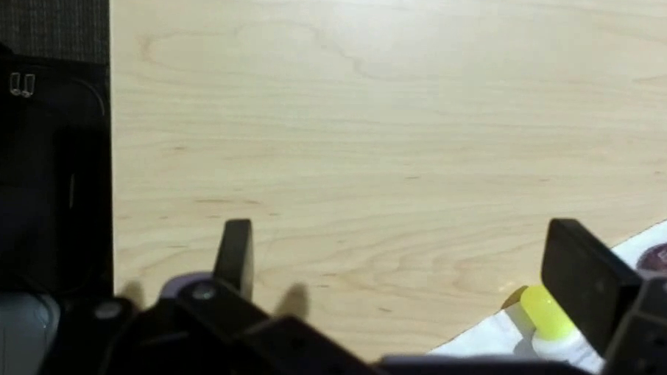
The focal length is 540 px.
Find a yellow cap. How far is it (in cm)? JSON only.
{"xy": [553, 325], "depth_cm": 32.7}
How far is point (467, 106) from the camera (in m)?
0.324
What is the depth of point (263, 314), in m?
0.106
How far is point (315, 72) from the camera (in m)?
0.308
